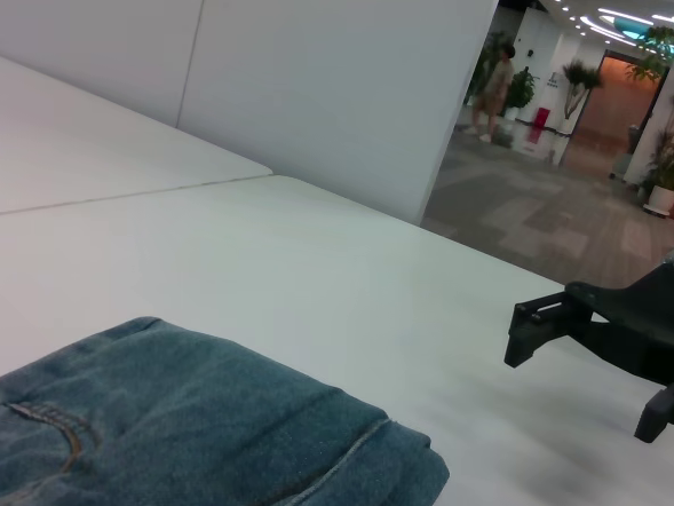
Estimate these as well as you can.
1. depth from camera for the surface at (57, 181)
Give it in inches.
25.3 in
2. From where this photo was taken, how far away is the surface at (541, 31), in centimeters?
417.0 cm
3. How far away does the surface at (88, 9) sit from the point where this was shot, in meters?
1.031 m
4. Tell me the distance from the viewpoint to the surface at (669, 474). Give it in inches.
17.7 in
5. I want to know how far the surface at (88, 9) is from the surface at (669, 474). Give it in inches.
37.7 in
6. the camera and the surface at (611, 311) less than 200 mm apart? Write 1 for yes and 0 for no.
0
